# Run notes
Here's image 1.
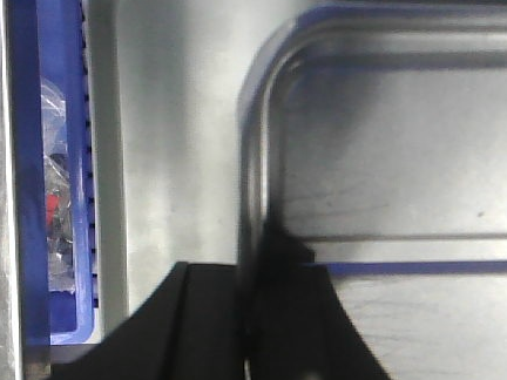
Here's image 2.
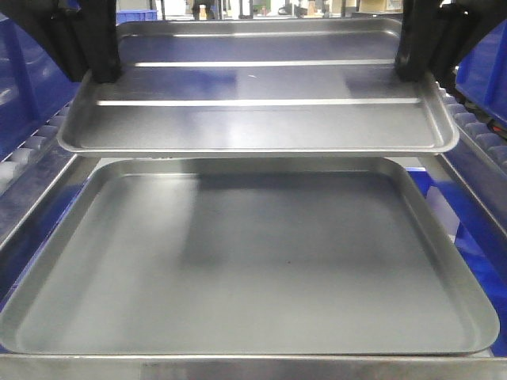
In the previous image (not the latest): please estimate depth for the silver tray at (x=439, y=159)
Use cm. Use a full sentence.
Along the camera's viewing axis, the silver tray at (x=439, y=159) is 12.0cm out.

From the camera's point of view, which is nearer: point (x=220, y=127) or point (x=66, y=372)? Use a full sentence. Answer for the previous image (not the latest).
Of point (x=220, y=127) and point (x=66, y=372), the camera is closer to point (x=66, y=372).

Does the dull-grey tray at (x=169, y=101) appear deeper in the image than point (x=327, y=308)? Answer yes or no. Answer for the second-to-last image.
yes

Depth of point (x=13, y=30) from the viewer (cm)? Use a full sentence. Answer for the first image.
Point (x=13, y=30) sits 22.8cm from the camera.

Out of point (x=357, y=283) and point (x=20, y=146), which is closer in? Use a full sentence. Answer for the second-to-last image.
Between point (x=20, y=146) and point (x=357, y=283), the nearer to the camera turns out to be point (x=357, y=283).

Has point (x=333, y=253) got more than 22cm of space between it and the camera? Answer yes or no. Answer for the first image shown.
no

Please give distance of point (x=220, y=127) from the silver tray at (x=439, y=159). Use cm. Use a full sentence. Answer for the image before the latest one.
The 3D distance between point (x=220, y=127) and the silver tray at (x=439, y=159) comes to 16.0cm.

